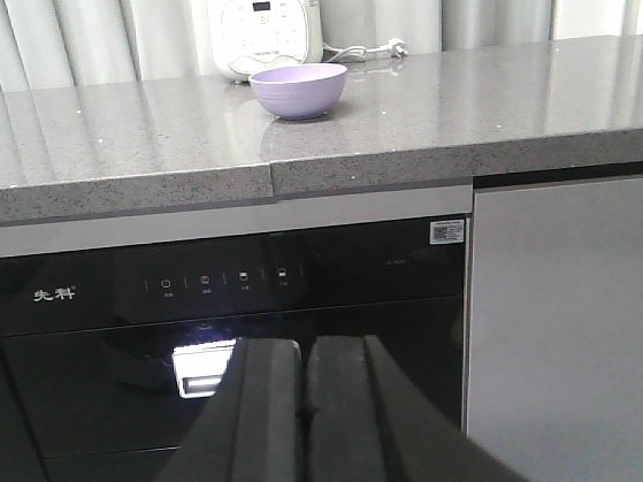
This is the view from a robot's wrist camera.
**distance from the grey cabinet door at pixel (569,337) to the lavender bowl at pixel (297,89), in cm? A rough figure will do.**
47 centimetres

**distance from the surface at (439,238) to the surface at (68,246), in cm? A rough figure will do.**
44 centimetres

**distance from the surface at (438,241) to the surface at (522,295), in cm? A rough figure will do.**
13 centimetres

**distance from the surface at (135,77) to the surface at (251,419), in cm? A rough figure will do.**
124 centimetres

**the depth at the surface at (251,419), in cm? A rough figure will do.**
9 centimetres

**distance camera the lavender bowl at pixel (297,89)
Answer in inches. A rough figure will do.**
28 inches

